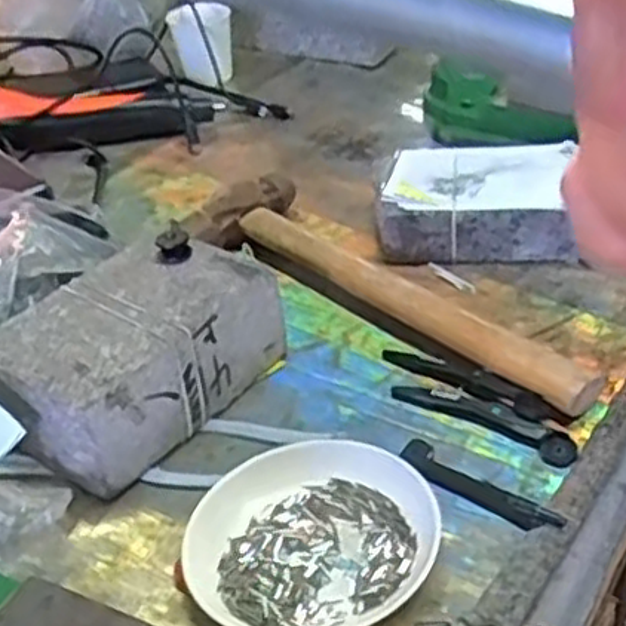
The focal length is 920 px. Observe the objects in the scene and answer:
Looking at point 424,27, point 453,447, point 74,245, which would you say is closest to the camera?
point 424,27

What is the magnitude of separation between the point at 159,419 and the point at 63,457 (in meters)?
0.052

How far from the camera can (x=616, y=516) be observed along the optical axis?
1.432ft

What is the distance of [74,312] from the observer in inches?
20.15

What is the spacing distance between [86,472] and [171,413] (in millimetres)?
53

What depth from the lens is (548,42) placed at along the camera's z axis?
15.0 centimetres

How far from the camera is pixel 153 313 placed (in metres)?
0.503

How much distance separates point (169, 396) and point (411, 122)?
41.0 centimetres

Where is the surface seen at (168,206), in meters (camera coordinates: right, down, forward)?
(-0.109, -0.079, 0.722)

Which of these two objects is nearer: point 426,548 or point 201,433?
point 426,548

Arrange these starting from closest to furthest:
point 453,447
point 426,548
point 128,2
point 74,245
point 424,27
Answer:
point 424,27 → point 426,548 → point 453,447 → point 74,245 → point 128,2

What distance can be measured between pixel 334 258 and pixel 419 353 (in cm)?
9.4

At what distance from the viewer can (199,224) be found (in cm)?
65.3

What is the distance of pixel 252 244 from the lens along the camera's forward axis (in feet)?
2.121

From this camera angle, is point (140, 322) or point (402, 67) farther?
point (402, 67)

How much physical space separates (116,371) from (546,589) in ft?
0.764

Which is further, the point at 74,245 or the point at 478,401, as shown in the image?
the point at 74,245

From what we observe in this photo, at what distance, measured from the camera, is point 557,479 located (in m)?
0.450

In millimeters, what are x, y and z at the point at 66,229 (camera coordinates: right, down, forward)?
(-160, -53, 619)

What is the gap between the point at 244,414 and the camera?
1.718ft

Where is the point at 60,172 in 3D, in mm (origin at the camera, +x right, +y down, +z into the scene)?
(-203, -111, 776)

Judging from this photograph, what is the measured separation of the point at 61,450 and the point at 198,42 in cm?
50.9

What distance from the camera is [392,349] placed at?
1.815 feet
